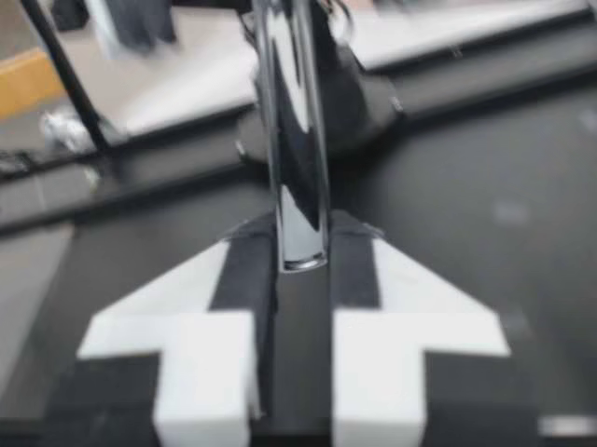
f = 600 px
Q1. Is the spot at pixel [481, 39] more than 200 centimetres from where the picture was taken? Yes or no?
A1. No.

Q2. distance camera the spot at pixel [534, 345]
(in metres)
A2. 0.399 metres.

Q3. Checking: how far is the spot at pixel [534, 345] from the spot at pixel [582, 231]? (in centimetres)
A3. 13.6 centimetres.

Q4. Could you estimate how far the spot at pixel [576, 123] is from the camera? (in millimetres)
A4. 622 millimetres.

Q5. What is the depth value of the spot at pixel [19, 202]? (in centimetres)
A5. 250.5 centimetres.

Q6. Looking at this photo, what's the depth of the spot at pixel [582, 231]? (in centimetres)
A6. 48.5 centimetres.

